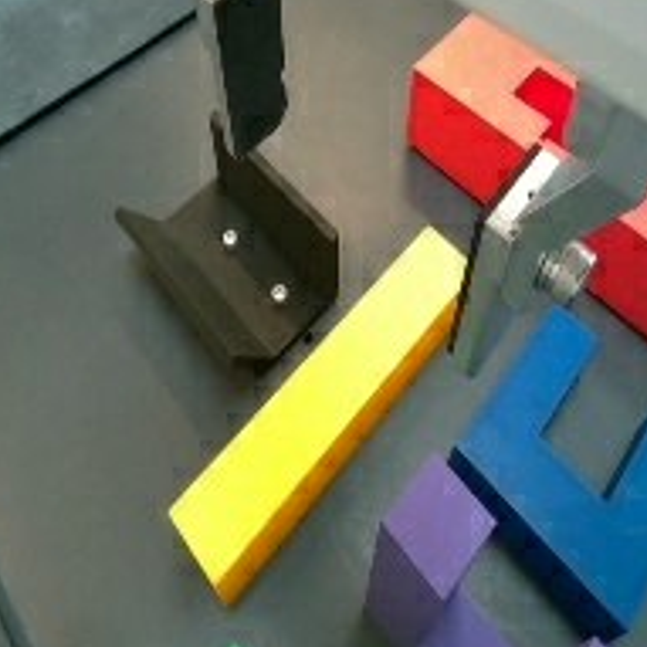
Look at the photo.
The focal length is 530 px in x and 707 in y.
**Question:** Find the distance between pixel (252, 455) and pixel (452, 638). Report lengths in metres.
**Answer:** Approximately 0.114 metres.

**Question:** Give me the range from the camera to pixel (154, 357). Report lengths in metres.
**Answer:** Approximately 0.336 metres.

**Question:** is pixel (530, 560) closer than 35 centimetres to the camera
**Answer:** Yes.

